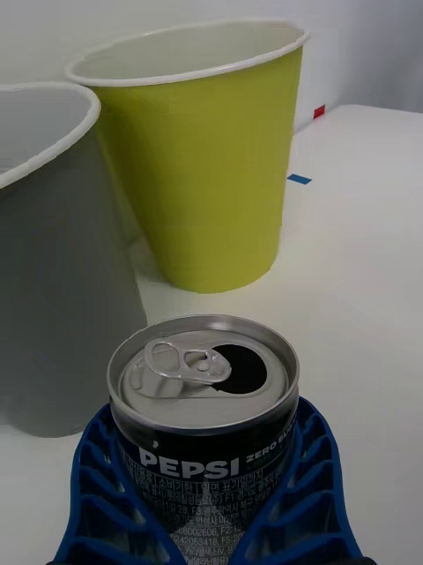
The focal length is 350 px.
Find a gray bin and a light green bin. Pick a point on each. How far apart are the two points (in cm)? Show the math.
Gray bin: pixel (53, 266), depth ≈ 19.0 cm
Light green bin: pixel (207, 169), depth ≈ 28.4 cm
Difference across the image ≈ 11.9 cm
Depth difference = 28.4 - 19.0 = 9.4 cm
Total distance = √(difference across the image² + depth difference²) = √(11.9² + 9.4²) = 15.2 cm
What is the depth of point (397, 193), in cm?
49.6
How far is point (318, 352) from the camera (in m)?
0.328
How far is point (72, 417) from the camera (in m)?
0.281
